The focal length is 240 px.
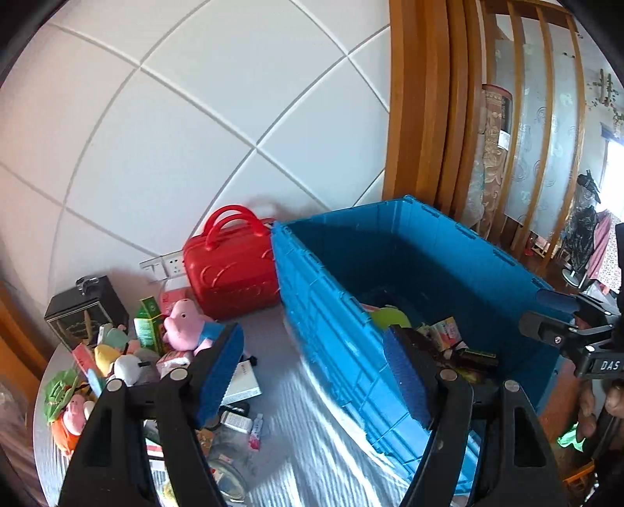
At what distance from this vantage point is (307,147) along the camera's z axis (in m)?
0.658

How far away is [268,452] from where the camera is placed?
14.59 inches

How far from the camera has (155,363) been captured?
16.49 inches

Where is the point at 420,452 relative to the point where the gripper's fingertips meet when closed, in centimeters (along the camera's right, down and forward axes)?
(12.6, 18.3, 6.2)

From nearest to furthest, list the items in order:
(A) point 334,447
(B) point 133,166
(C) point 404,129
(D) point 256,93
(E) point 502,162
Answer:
(A) point 334,447 → (B) point 133,166 → (D) point 256,93 → (C) point 404,129 → (E) point 502,162

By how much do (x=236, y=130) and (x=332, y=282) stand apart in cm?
48.8

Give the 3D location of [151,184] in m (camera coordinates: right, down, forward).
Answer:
(-0.422, -0.211, 0.503)

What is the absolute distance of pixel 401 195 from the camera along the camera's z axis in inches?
30.80

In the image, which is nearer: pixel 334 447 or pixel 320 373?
pixel 334 447

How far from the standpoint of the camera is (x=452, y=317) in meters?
0.550

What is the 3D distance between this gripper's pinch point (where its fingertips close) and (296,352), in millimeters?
489

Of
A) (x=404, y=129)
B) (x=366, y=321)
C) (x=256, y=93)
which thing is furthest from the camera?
(x=404, y=129)

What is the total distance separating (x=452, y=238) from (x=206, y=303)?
64.7 centimetres

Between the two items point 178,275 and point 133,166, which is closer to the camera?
point 133,166

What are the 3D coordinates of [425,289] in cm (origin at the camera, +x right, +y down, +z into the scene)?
(32.6, 7.0, 63.2)

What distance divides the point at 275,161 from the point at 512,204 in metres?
1.397

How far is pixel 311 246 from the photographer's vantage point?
0.565 metres

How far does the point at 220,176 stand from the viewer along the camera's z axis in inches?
23.28

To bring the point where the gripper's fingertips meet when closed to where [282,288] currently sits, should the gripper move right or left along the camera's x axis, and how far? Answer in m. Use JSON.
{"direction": "left", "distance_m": 0.067}

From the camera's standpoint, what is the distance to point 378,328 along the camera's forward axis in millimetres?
272

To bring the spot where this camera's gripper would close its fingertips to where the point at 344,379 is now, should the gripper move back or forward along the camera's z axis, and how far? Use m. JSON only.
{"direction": "forward", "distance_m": 0.208}

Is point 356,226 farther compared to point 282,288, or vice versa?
point 356,226

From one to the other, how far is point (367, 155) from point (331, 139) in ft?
0.529

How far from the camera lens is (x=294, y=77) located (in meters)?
0.516

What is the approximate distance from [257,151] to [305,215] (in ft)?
0.877

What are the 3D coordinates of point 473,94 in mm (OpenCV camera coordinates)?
(646, -679, 609)

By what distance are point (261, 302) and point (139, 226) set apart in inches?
16.54
